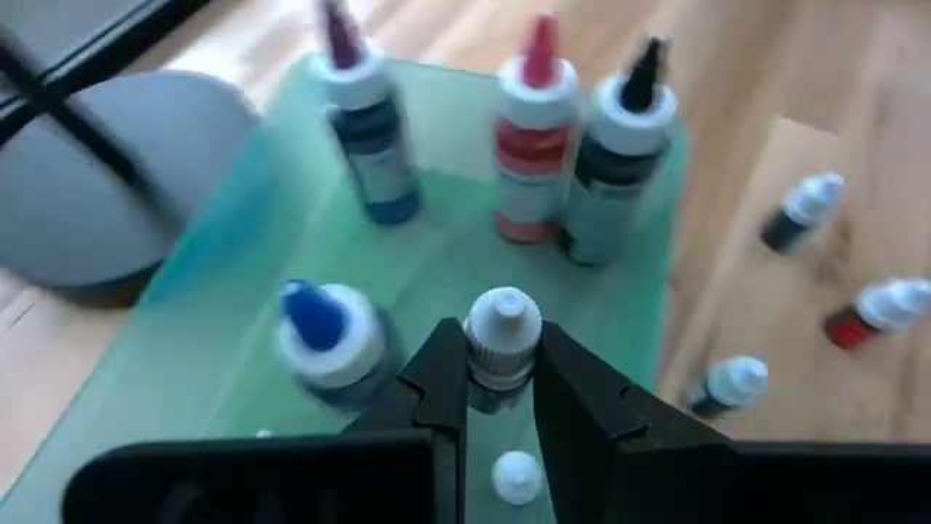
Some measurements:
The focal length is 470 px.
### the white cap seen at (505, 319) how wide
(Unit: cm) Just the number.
1.4

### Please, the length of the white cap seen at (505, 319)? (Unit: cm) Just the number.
2.2

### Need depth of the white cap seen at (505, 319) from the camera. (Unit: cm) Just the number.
9.1

